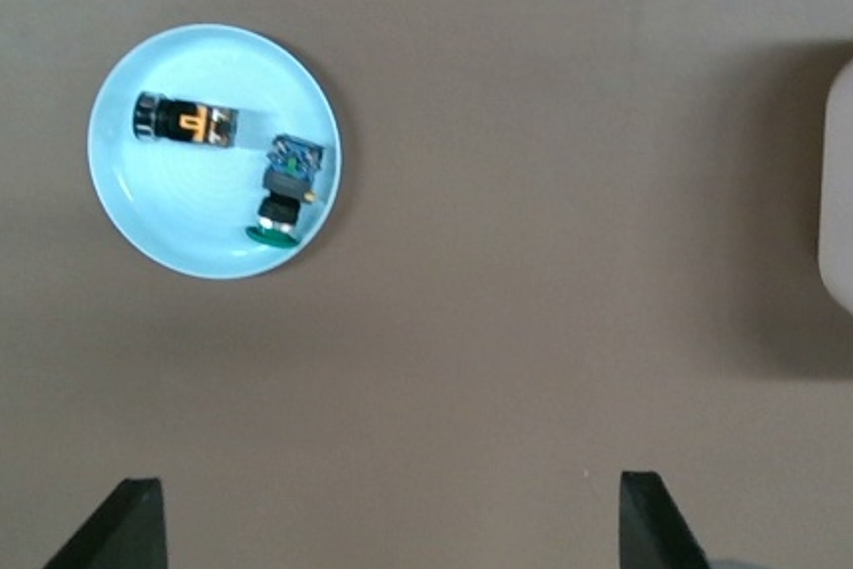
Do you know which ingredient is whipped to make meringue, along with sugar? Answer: Egg whites
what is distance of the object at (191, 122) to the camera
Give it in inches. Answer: 21 inches.
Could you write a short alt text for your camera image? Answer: Two small switch-like components on a round light blue plate, seen from above.
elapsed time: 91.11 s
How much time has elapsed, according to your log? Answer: 91.11 s
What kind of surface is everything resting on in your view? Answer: A plain brownish-grey surface
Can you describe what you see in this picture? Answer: Two small electrical parts that look like push-button switches, one with a green cap, lie on a light blue plate, with my dark gripper fingers at the bottom edge and part of a pale object at the right.
